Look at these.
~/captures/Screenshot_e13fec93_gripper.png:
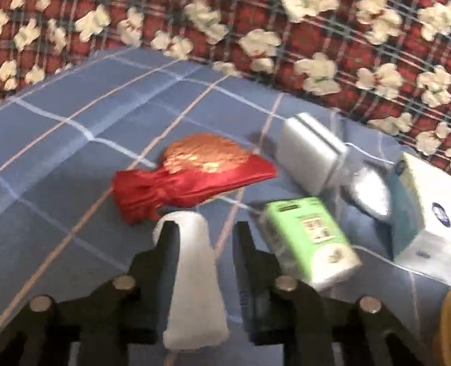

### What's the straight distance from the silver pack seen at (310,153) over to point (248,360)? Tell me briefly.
Just about 16.5 centimetres.

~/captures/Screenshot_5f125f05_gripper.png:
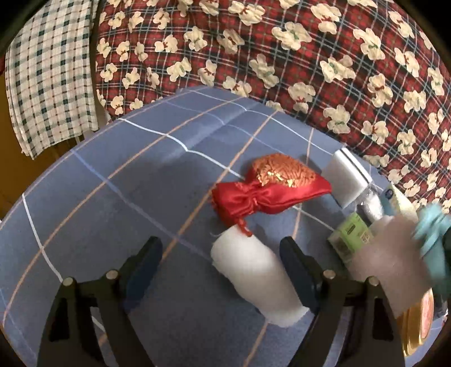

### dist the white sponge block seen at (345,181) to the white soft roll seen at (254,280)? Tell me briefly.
That's roughly 16.1 centimetres.

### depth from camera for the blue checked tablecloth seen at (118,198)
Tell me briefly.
It's 13.3 centimetres away.

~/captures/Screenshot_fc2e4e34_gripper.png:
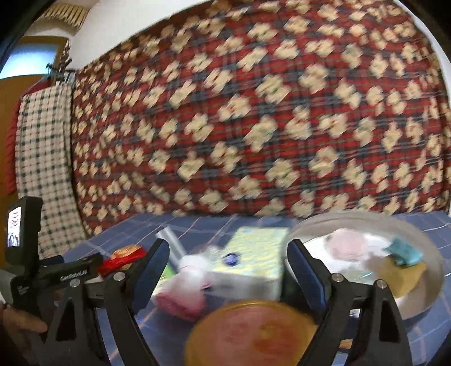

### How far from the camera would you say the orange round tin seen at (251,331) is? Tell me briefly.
Approximately 11.0 centimetres.

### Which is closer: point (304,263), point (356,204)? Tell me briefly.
It's point (304,263).

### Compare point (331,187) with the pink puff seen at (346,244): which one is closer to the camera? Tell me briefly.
The closer one is the pink puff seen at (346,244).

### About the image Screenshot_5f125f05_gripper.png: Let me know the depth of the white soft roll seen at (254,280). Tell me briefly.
Roughly 9.2 centimetres from the viewpoint.

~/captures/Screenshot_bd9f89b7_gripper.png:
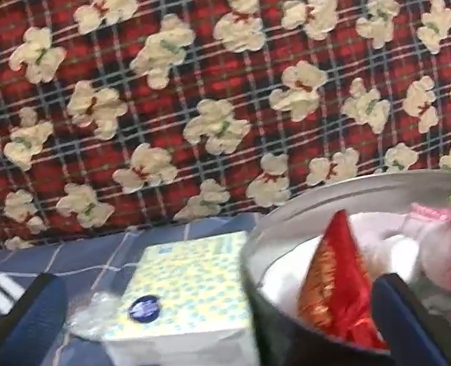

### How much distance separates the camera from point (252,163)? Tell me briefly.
It's roughly 46.0 centimetres from the lens.

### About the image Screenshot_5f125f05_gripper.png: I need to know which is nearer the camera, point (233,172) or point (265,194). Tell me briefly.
It looks like point (265,194) is nearer.

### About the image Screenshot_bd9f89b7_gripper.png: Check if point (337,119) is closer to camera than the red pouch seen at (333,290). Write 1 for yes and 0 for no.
0

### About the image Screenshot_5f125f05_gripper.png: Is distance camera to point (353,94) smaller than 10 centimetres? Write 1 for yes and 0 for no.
0

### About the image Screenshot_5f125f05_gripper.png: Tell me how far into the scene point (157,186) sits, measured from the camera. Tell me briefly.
I'd estimate 15.1 centimetres.

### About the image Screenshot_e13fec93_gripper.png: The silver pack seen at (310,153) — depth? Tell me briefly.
22.7 centimetres or so.

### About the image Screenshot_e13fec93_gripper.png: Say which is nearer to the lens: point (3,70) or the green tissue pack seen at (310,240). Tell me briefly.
The green tissue pack seen at (310,240) is closest.

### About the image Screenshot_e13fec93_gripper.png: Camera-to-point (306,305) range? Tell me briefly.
Estimated at 7.2 centimetres.

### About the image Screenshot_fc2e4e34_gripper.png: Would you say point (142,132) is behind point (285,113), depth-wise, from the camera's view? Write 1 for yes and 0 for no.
1

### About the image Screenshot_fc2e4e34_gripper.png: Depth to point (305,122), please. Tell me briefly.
The depth is 35.1 centimetres.

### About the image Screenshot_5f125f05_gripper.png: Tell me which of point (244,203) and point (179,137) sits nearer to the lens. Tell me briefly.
Point (244,203), it seems.

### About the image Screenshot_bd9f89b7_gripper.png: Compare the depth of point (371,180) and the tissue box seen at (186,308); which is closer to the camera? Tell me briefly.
The tissue box seen at (186,308) is closest.

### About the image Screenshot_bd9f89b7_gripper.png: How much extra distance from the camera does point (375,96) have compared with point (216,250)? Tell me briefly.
Point (375,96) is 16.9 centimetres farther back.

